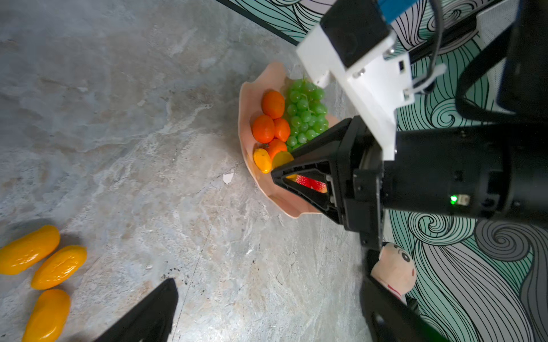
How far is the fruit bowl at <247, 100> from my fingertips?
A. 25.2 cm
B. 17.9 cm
A
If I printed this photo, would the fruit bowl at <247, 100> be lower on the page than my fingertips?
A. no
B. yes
A
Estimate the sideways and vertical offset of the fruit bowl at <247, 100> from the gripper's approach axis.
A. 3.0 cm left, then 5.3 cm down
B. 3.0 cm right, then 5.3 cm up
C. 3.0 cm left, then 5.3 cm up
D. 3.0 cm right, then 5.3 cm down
C
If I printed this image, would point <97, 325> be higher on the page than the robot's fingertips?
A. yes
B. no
B
